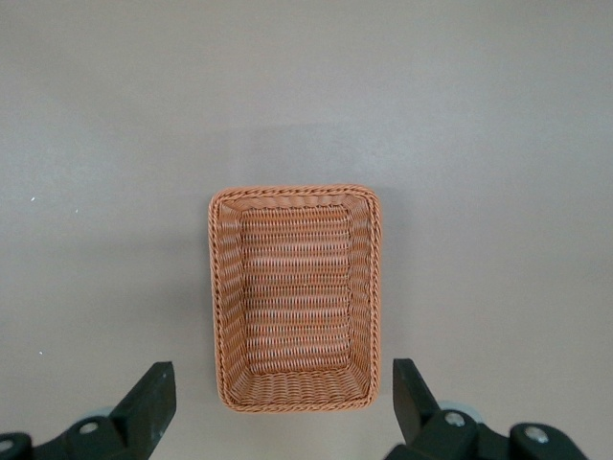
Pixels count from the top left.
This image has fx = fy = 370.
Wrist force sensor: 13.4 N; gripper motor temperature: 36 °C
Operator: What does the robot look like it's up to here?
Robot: It seems to be hovering its open gripper near an empty basket, perhaps to grasp it or put something in it.
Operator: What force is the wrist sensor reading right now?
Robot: 13.4 N
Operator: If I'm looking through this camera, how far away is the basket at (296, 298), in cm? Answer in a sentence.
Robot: Along the camera's viewing axis, the basket at (296, 298) is 58.9 centimeters out.
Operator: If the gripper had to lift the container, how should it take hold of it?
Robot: Gently, by the rim
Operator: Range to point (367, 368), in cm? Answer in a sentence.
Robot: In camera coordinates, point (367, 368) has a depth of 57.0 centimeters.
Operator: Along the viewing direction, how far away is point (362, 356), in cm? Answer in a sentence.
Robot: The camera is separated from point (362, 356) by 58.0 centimeters.
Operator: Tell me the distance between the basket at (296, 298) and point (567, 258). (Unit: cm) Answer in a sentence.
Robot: The straight-line distance between the basket at (296, 298) and point (567, 258) is 43.8 centimeters.
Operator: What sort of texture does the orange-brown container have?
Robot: A woven, wicker-like texture
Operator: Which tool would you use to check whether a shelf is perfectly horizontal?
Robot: A spirit level
